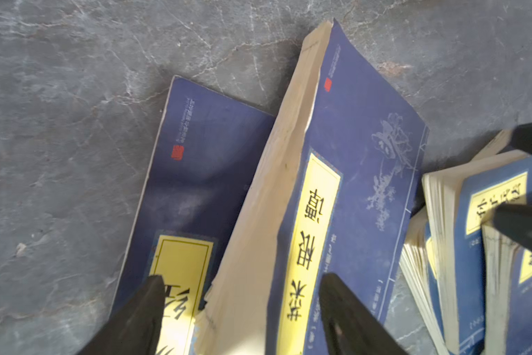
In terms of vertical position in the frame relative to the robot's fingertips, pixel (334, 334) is further down.
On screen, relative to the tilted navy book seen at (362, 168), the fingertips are lower.
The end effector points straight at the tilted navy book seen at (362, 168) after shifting 83 mm to the right and 12 mm up.
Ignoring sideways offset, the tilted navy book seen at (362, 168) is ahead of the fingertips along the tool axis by 72 mm.
